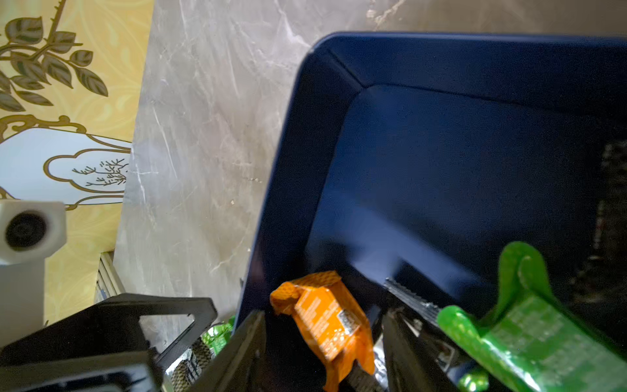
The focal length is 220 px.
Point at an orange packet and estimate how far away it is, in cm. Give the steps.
Pixel: (314, 298)
Opposite edges: (306, 342), (360, 308)
Size in the image = sqrt((360 - 306)^2 + (342 - 308)^2) = 64 px
Actual size ≈ 4.3 cm
Distance = focal length * actual size / size in the image = 220 * 4.3 / 64 = 14.8 cm
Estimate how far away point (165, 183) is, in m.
0.318
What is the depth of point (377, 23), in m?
0.150
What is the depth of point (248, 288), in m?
0.142
